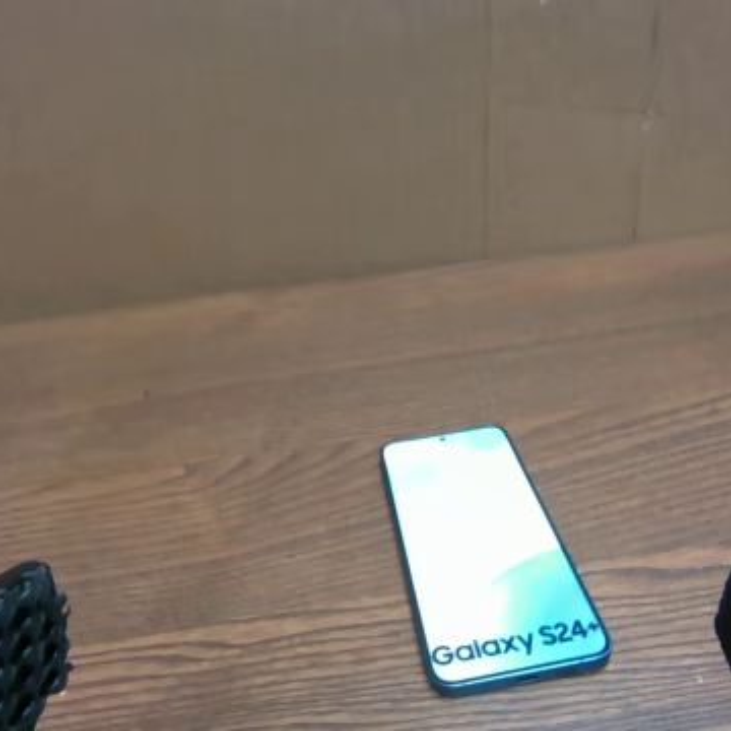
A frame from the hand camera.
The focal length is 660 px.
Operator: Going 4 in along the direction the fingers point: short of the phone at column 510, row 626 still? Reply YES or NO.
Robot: YES.
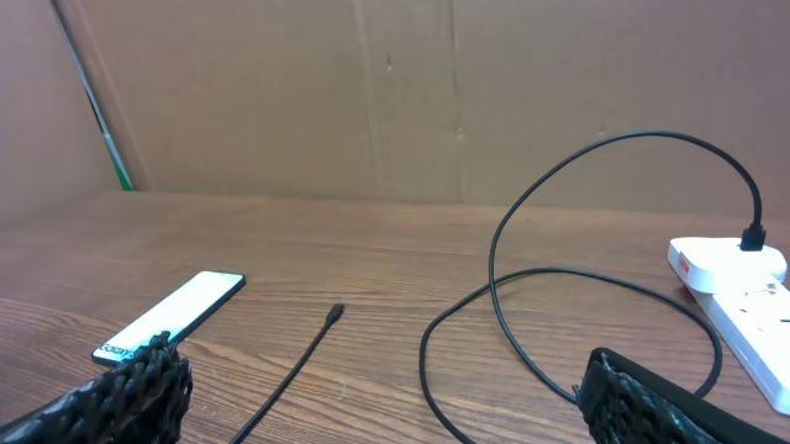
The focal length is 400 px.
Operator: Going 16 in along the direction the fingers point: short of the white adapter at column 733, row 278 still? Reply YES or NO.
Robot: NO.
